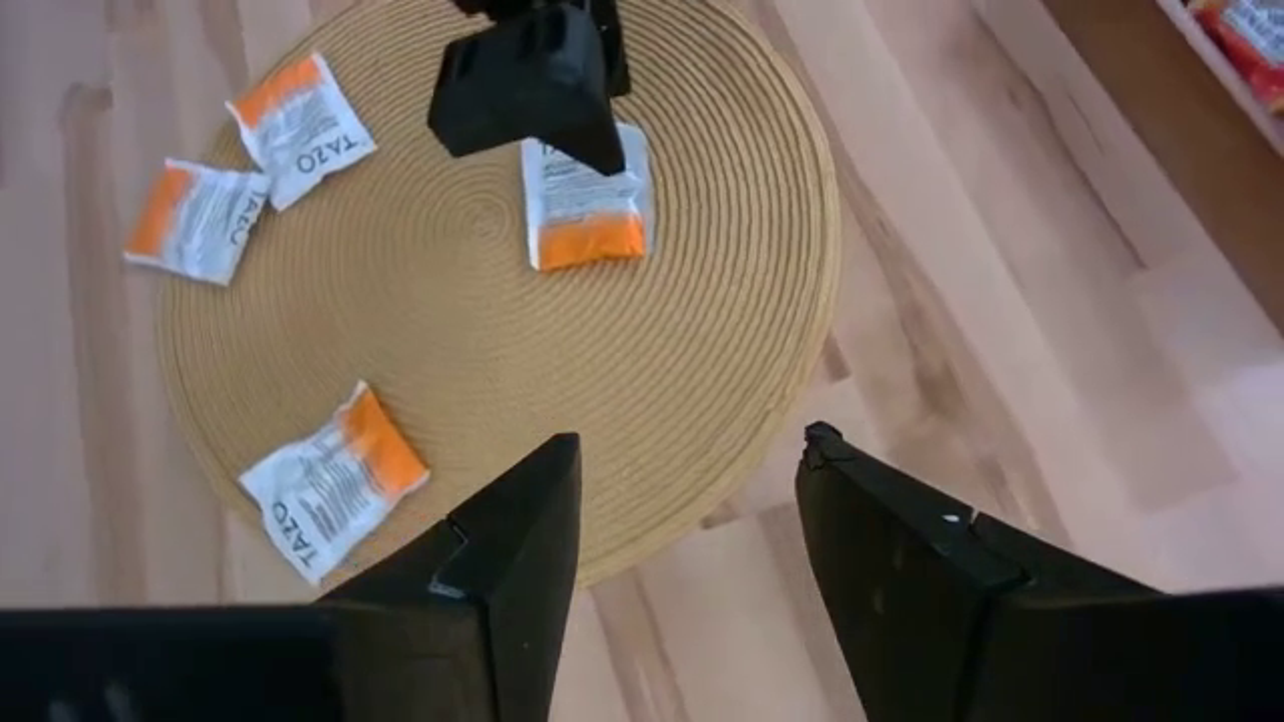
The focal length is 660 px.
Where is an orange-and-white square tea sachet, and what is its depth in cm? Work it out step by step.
Position in the image: (305, 137)
Endpoints: (252, 157), (346, 99)
Apparent span = √((346 - 252)² + (157 - 99)²) = 110 px
Real span ≈ 6.3 cm
Depth = focal length × real span / apparent span = 660 × 6.3 / 110 = 37.8 cm
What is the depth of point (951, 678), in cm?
6.4
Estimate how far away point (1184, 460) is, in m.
0.27
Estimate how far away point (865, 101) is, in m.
0.34
